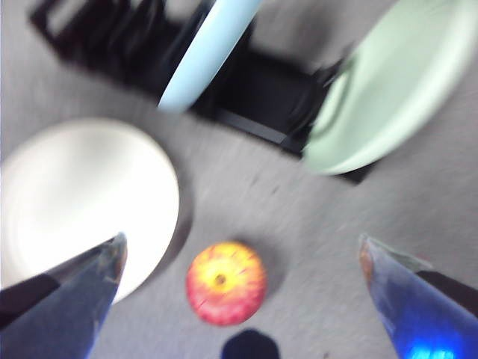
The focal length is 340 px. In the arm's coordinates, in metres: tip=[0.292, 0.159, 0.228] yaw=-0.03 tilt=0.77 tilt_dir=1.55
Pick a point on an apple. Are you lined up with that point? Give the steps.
Apple: pixel (225, 283)
Where the gripper would land, going straight down: (243, 283)
Gap right in the picture ~ -0.015 m
Gap up in the picture ~ 0.002 m
Picture right, in the arm's axes = (cos(yaw), sin(yaw)) = (cos(-0.03), sin(-0.03)) = (1.000, -0.030)
Picture up, in the arm's axes = (-sin(yaw), cos(yaw)) = (0.030, 1.000)
Move = gap right * picture right + gap up * picture up = -0.015 * (1.000, -0.030) + 0.002 * (0.030, 1.000) = (-0.015, 0.002) m
Goal = tip + move = (0.292, 0.159) + (-0.015, 0.002) = (0.277, 0.161) m
Distance to move = sqrt((-0.015)**2 + 0.002**2) = 0.015 m
Lined up (within 0.02 m)? 0.015 < 0.02, so yes
